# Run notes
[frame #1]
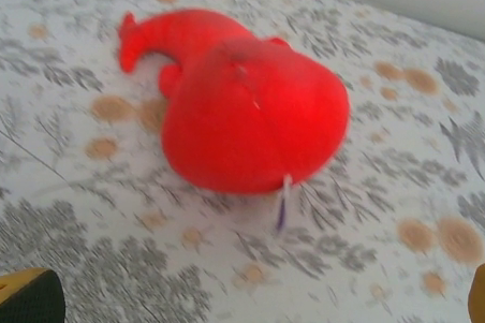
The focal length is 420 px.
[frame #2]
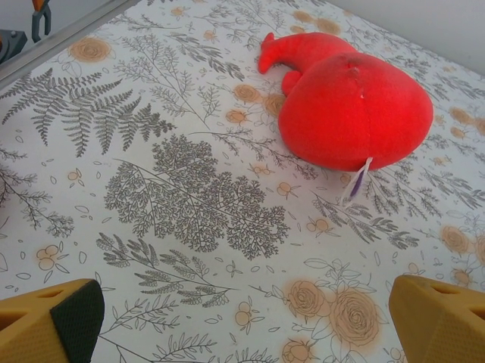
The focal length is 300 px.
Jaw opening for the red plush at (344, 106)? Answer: 0.099 m
